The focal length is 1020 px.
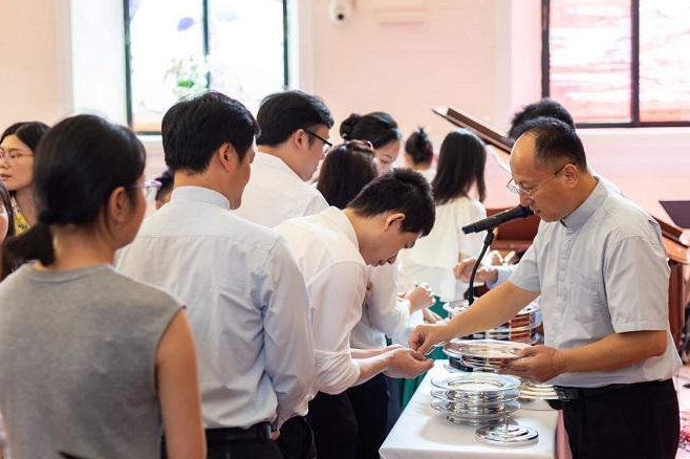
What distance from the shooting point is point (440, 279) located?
520 centimetres

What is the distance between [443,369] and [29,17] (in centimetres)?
558

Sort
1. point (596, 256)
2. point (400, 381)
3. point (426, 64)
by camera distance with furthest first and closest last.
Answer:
point (426, 64)
point (400, 381)
point (596, 256)

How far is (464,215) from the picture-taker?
5.20 meters

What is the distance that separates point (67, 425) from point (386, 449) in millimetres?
1440

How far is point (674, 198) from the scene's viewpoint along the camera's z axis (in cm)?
749

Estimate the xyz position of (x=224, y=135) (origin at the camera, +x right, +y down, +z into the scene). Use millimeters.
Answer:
(-261, -204, 2211)

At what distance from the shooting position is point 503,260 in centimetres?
531

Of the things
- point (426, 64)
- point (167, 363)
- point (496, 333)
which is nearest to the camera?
point (167, 363)

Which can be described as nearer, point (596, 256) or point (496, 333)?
point (596, 256)

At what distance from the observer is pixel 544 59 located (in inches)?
317

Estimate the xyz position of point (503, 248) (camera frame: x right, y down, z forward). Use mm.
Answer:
(965, 118, 6197)

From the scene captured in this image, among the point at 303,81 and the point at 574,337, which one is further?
the point at 303,81

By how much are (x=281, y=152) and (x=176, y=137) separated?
1.32m

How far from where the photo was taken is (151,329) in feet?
5.06

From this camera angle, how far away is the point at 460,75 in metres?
7.57

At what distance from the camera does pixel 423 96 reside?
299 inches

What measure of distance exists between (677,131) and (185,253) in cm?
615

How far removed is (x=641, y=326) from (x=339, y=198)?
1.36 meters

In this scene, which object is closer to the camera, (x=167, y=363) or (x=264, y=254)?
(x=167, y=363)

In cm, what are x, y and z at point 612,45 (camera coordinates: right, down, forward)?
(211, -145, 801)

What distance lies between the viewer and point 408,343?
3.26m

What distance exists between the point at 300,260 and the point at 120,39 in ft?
20.7
